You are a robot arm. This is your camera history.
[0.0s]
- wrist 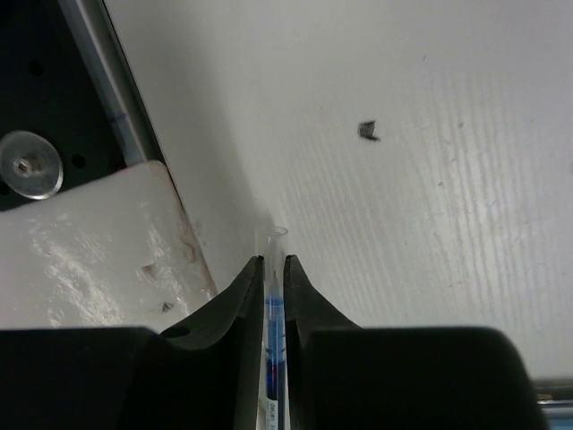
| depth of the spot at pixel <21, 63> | 6 in |
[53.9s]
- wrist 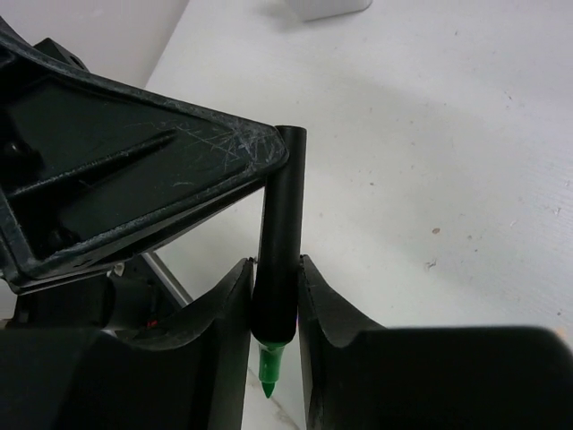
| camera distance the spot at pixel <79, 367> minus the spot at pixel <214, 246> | -15 in |
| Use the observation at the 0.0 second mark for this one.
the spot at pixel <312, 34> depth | 5 in |
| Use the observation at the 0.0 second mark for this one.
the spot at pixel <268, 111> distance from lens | 6 in |
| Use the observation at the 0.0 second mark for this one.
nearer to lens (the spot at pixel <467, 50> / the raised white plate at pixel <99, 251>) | the spot at pixel <467, 50> |
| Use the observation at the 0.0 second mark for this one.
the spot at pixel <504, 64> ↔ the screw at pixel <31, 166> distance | 8 in |
